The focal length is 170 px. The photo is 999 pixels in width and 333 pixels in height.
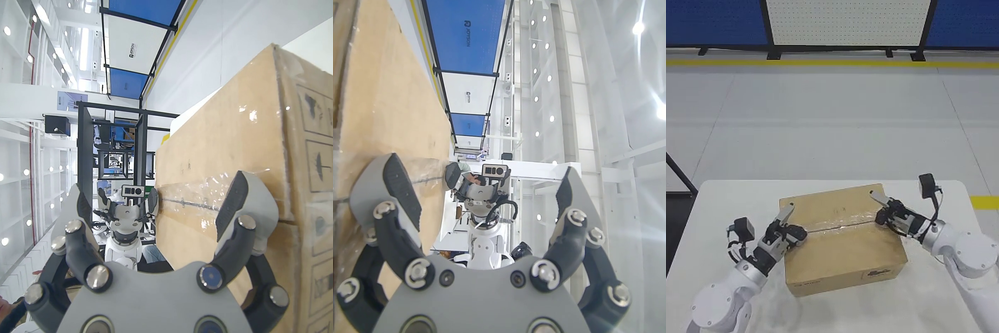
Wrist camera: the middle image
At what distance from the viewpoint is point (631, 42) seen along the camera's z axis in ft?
12.548

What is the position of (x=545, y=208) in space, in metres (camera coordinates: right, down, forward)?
(1.615, 1.474, 6.173)

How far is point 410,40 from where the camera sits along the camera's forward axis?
1.753m

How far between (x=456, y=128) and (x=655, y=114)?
15.162 feet

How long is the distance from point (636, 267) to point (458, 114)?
5.445 m

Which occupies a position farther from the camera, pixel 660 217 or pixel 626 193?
pixel 626 193

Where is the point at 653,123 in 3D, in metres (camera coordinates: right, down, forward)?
(3.214, -0.903, 3.596)

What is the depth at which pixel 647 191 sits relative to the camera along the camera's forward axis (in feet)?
12.604

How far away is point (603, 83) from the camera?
4633mm

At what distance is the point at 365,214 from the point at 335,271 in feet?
0.099

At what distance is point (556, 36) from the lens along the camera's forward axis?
586.3 centimetres

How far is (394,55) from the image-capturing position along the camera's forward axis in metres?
0.105

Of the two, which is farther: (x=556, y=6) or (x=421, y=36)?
(x=556, y=6)

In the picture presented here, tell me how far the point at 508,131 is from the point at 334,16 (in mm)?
6607

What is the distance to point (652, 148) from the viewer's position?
3.648 metres

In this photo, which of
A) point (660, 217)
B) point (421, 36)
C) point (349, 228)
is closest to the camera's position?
point (349, 228)

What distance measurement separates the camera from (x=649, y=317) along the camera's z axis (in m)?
3.531

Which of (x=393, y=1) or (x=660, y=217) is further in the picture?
(x=660, y=217)

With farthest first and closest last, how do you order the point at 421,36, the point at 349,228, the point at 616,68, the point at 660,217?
the point at 616,68, the point at 660,217, the point at 421,36, the point at 349,228

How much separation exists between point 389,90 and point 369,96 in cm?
2.3

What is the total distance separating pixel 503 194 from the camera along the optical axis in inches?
12.92

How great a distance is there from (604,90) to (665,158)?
2246mm

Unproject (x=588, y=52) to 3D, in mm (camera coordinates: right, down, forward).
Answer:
(2665, -3425, 5005)
